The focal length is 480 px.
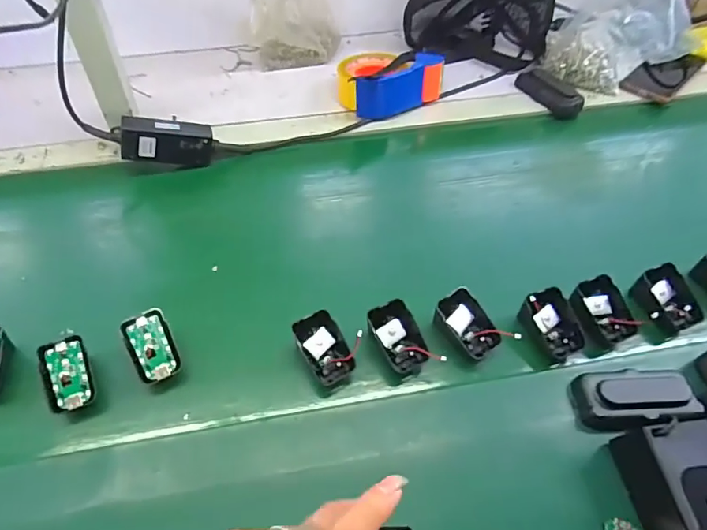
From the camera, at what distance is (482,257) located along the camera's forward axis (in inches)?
24.93

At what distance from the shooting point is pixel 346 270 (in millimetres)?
646

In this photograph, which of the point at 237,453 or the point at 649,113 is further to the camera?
the point at 649,113

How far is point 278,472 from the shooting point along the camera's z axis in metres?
0.41

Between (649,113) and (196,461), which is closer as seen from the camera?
(196,461)

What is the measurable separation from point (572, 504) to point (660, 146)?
564 millimetres

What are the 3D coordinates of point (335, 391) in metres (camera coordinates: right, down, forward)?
(-0.019, 0.129, 0.490)

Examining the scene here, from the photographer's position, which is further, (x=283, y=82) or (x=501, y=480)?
(x=283, y=82)

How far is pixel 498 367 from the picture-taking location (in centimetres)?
50.8

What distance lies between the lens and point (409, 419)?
45.4 cm

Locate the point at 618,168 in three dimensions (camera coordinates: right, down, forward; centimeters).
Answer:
(37.8, -13.9, 72.6)

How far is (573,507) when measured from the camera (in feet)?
1.40

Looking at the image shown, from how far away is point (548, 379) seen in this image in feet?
1.61

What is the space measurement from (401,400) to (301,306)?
214 millimetres

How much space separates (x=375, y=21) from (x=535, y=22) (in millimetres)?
279

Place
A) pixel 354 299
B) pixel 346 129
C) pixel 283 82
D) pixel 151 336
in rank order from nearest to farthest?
pixel 151 336 → pixel 354 299 → pixel 346 129 → pixel 283 82

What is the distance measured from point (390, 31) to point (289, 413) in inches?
29.89

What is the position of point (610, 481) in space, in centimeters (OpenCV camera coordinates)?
(22.5, 19.1, 44.5)

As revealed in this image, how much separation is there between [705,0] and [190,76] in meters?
0.89

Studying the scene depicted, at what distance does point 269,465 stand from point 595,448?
298 millimetres

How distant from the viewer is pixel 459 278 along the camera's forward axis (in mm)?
624

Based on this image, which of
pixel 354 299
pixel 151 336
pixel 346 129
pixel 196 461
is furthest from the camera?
pixel 346 129

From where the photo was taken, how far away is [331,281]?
642mm
